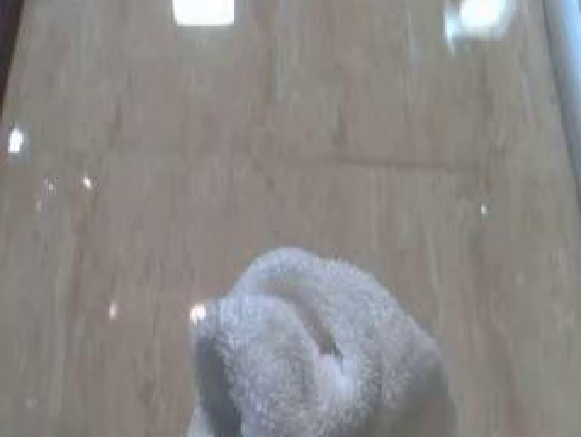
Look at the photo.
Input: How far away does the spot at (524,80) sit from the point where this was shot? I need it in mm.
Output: 544 mm
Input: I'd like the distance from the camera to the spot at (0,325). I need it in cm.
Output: 41 cm
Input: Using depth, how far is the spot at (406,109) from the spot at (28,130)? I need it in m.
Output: 0.34 m
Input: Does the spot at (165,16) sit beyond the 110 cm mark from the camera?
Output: no
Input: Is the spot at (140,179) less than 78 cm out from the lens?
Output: yes
